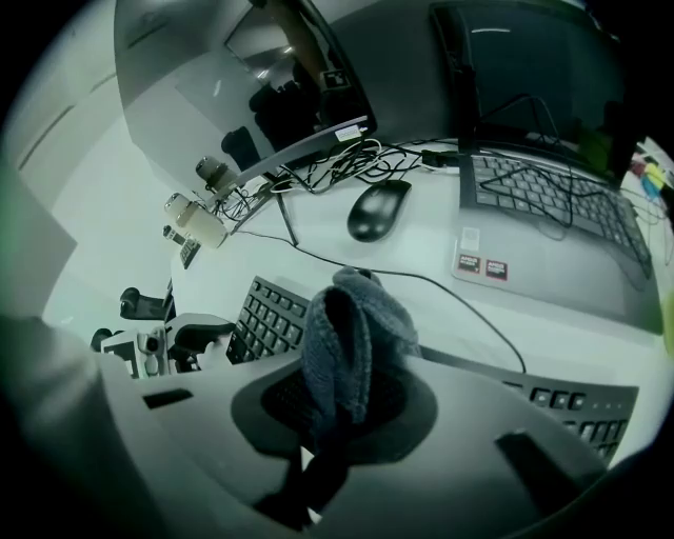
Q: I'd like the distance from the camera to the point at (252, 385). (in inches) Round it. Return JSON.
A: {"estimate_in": 2}
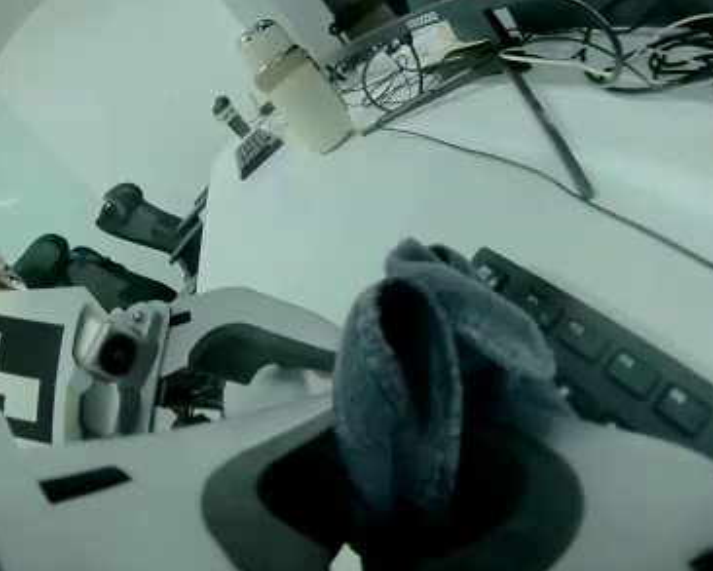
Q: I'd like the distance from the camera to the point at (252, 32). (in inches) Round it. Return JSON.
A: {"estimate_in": 12}
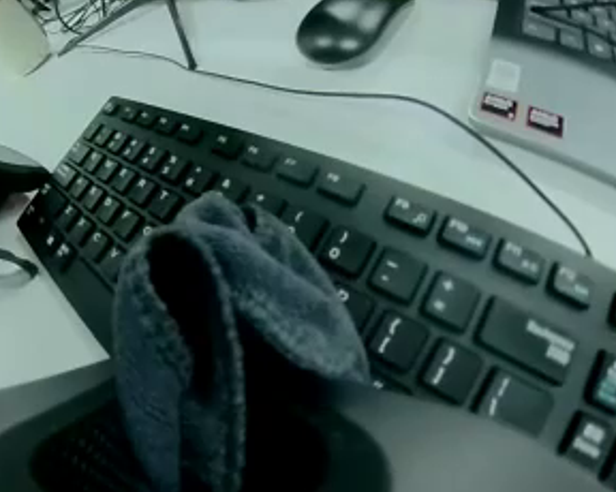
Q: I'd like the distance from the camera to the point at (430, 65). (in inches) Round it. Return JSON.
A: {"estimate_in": 8}
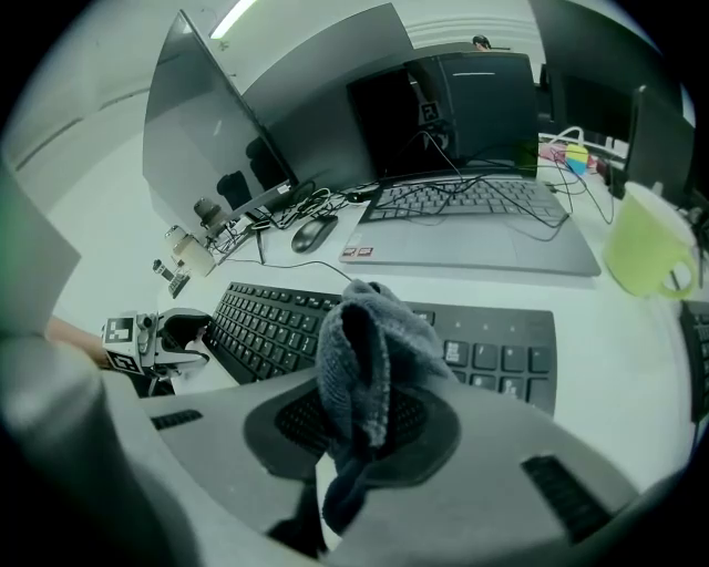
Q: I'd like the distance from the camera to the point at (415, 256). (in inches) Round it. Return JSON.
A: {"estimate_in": 7}
